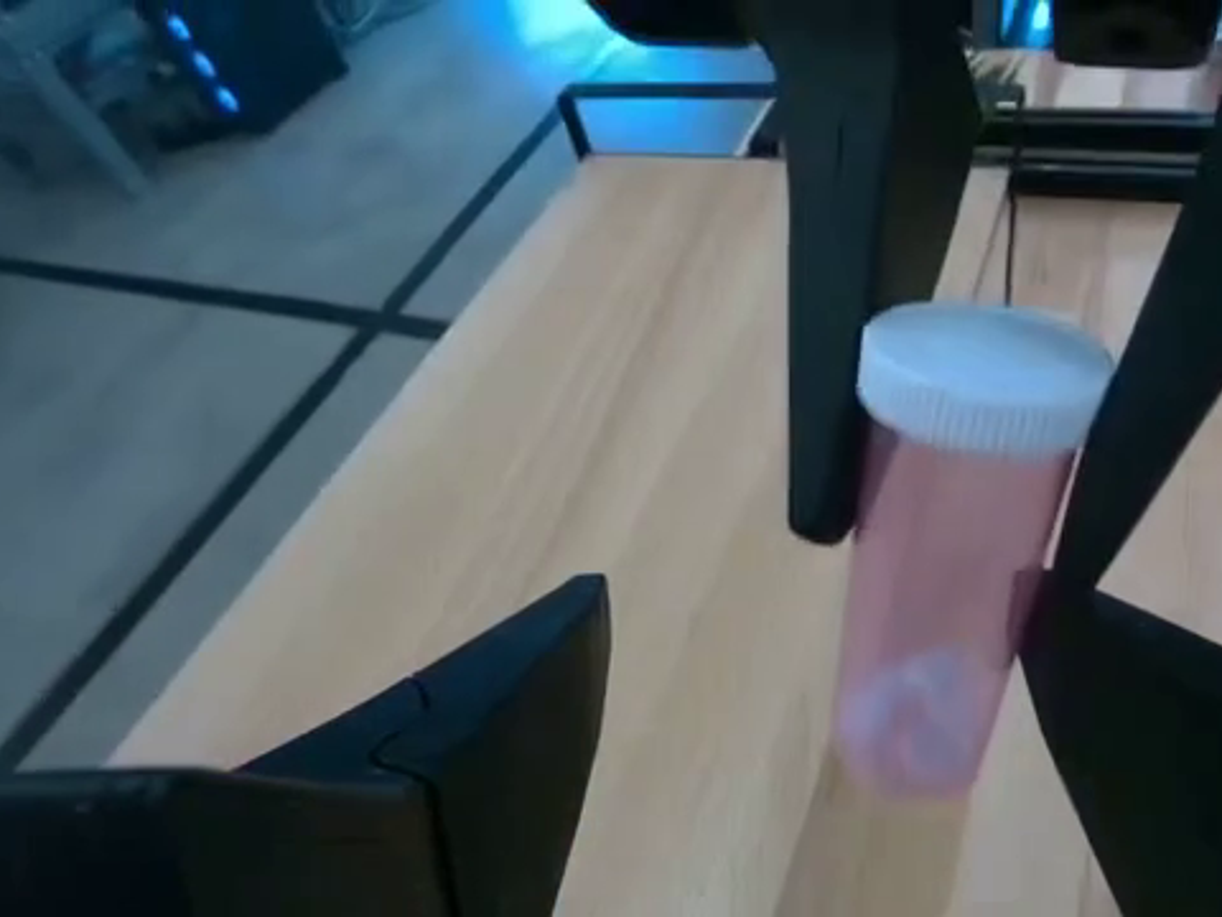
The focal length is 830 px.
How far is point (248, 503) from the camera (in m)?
1.733
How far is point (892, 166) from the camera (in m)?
0.091
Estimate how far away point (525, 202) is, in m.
2.261
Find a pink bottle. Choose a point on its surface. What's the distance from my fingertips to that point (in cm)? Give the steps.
Where the fingertips would meet: at (812, 610), depth ≈ 11.0 cm
Pink bottle: at (986, 378), depth ≈ 8.2 cm
Forward = object depth - fingertip depth = 8.2 - 11.0 = -2.8 cm
Right of the fingertips ≈ 1.5 cm
Down from the fingertips ≈ -2.8 cm
Total distance = √(forward² + right² + down²) = √((-2.8)² + 1.5² + (-2.8)²) = 4.2 cm
